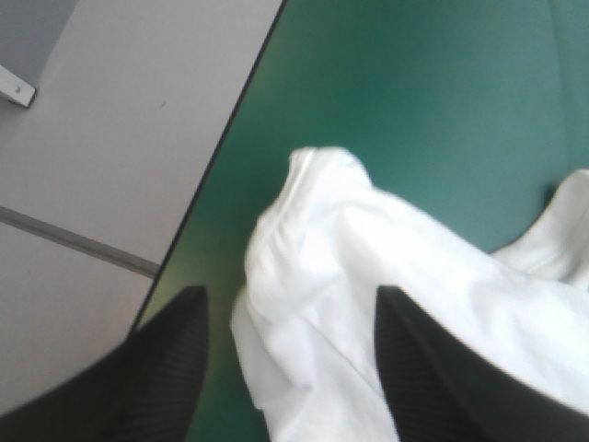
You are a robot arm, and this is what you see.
Query: The surface at column 129, row 173 — depth?
Result: 26.3 centimeters
Query: How far off is the surface at column 149, row 149 from whoever took this picture?
Result: 26.6 centimeters
Query: Could you tell me how far apart the surface at column 304, row 353 and the surface at column 540, row 225 really are?
Result: 13.2 centimeters
Query: So how far away from us is the surface at column 525, row 406 in this picture?
Result: 6.7 centimeters
Query: Range to the surface at column 540, row 225?
Result: 22.8 centimeters
